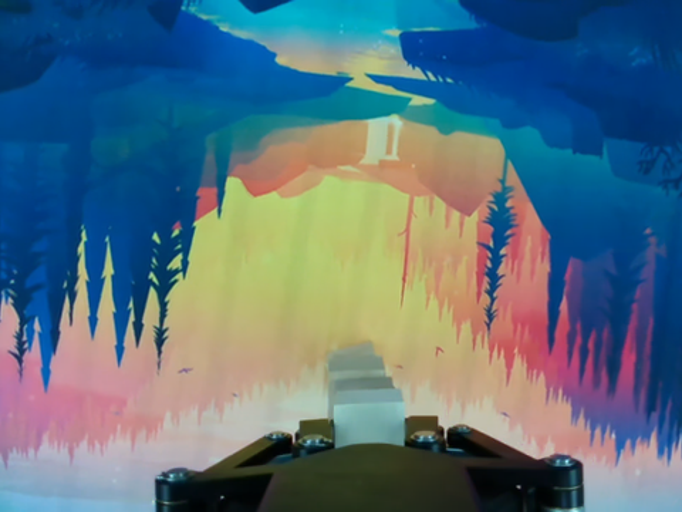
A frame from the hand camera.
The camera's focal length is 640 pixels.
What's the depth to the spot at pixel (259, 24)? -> Somewhere near 40.1 cm.
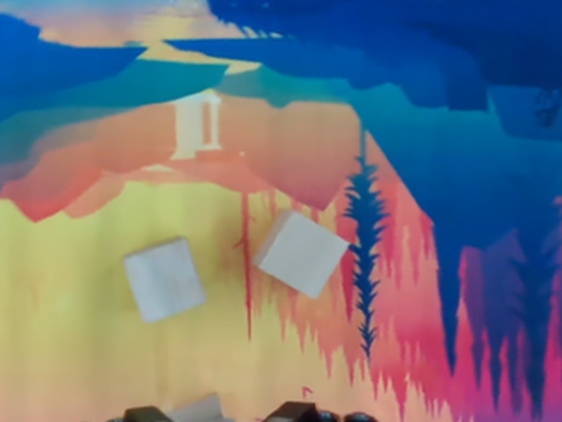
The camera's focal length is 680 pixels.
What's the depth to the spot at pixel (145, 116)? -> Somewhere near 31.7 cm.
